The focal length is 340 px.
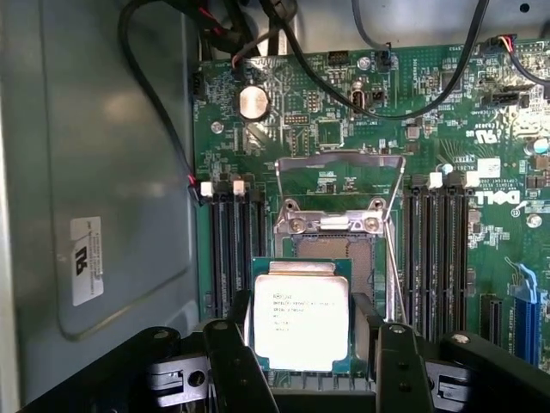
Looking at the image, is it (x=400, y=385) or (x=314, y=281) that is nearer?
(x=400, y=385)

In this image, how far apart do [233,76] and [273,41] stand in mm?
42

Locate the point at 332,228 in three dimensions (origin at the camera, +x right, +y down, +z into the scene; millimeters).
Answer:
(36, 11, 210)

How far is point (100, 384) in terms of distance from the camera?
7.7cm

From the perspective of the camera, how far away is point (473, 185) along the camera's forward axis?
190 mm

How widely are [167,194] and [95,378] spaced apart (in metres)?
0.121

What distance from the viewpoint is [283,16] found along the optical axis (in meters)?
0.173

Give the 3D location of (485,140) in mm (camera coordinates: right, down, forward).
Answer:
(128, -42, 204)

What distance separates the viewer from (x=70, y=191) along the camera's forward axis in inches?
4.49

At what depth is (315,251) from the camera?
0.215 meters

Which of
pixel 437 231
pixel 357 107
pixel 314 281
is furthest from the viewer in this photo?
pixel 437 231

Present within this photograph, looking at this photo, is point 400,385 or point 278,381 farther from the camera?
point 278,381

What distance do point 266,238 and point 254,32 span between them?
0.469ft

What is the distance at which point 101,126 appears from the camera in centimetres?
13.2

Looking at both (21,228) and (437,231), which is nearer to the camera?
(21,228)

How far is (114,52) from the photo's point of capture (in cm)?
14.0

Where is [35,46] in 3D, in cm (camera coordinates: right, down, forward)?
(-7.2, -4.9, 10.1)

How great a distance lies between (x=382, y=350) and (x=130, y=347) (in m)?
0.070

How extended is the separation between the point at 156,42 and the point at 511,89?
20.4 centimetres

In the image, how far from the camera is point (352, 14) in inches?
8.78

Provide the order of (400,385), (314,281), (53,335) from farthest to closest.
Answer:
(314,281) > (53,335) > (400,385)

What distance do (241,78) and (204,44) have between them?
0.040m

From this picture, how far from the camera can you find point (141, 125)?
0.532 ft
